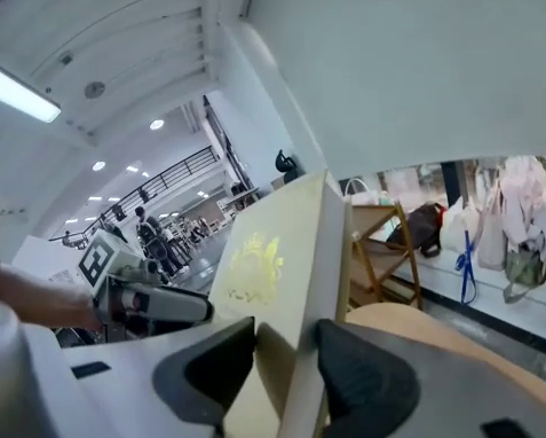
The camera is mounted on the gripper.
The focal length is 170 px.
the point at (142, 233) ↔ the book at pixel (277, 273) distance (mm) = 3860
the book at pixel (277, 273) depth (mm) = 111
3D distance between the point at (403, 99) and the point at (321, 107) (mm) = 636
